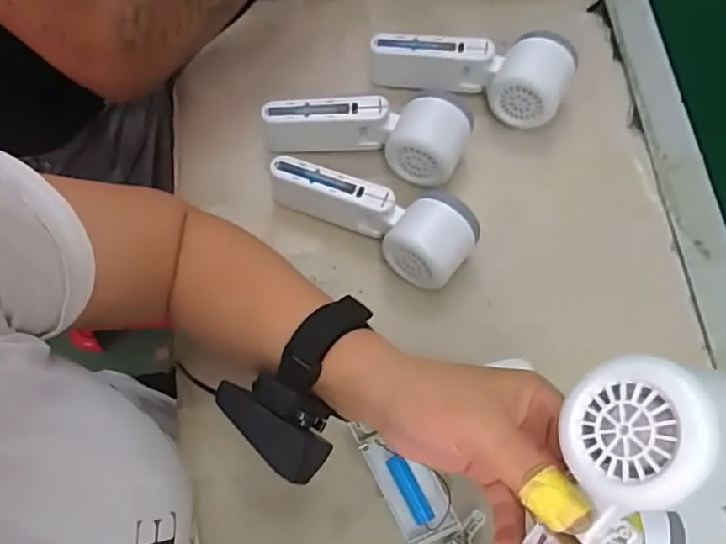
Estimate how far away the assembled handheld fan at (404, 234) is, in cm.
46.3
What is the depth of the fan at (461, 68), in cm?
49.1
